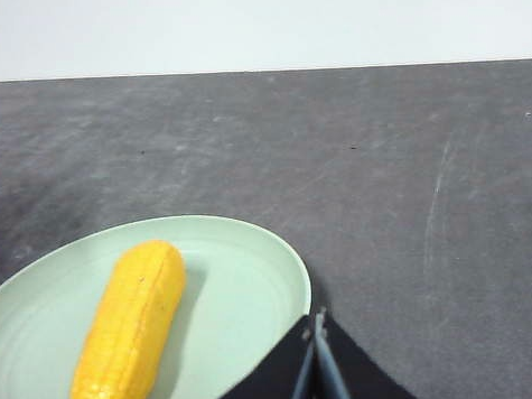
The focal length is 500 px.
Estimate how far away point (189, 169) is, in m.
0.499
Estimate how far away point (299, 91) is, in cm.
67.5
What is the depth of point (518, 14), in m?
0.691
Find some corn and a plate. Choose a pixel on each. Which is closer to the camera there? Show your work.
Corn: at (132, 326), depth ≈ 26.0 cm
Plate: at (241, 287), depth ≈ 33.2 cm
Comparison: 26.0 < 33.2
Closer: corn
